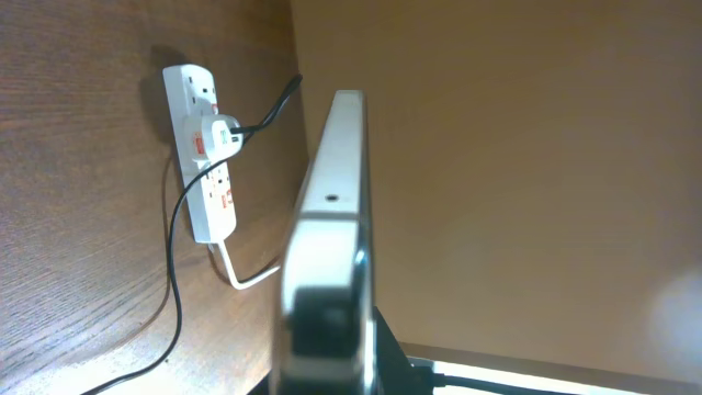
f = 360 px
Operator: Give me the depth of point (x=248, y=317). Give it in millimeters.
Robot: Roughly 542 mm.
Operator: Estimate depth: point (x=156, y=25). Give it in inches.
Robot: Roughly 15.0 in.
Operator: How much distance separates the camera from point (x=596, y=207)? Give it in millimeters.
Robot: Roughly 658 mm from the viewpoint.
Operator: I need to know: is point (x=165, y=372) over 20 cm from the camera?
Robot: Yes
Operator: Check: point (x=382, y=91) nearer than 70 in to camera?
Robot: Yes
